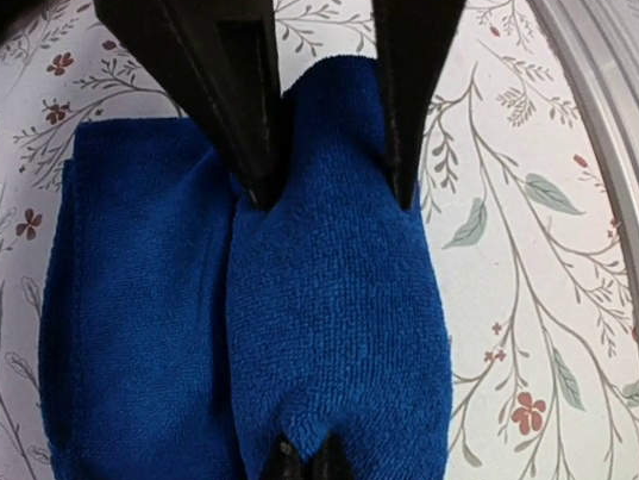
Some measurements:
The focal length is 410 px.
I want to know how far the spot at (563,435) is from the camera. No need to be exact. 5 inches
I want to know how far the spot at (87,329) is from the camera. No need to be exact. 5 inches
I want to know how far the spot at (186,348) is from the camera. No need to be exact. 5 inches
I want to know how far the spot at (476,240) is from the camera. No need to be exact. 6 inches
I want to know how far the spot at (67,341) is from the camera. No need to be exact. 5 inches
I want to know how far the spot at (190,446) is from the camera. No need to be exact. 5 inches
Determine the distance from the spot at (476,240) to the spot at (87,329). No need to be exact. 6 inches
